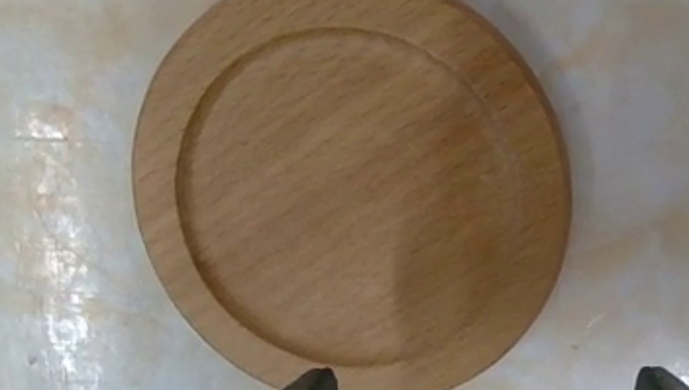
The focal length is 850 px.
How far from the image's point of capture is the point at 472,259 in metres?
0.170

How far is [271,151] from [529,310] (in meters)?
0.061

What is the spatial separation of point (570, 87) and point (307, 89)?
52 mm

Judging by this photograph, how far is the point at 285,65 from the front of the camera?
173mm

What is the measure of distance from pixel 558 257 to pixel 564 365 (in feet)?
0.088

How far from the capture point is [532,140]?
0.162 m

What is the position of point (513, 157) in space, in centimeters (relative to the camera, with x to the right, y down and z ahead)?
(3.3, -0.7, 16.3)

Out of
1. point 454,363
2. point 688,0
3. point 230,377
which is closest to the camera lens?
point 688,0

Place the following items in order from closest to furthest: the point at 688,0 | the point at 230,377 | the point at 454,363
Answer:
1. the point at 688,0
2. the point at 454,363
3. the point at 230,377

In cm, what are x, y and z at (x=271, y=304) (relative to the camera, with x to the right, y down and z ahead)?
(-1.5, 2.3, 18.4)

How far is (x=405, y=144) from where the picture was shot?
170 mm

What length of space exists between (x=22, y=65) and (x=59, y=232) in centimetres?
3.6

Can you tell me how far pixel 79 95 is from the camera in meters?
0.192

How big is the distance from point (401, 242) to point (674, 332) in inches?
2.37

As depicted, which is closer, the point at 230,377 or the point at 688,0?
the point at 688,0

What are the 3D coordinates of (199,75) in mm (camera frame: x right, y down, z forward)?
(-27, -23, 177)

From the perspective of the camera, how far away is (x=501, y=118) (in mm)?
162

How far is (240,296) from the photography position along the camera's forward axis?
18.6 cm

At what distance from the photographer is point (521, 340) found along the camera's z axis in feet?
0.582

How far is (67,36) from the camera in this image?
19.0 cm

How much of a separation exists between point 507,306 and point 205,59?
7.7 cm

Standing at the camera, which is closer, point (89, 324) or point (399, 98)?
point (399, 98)
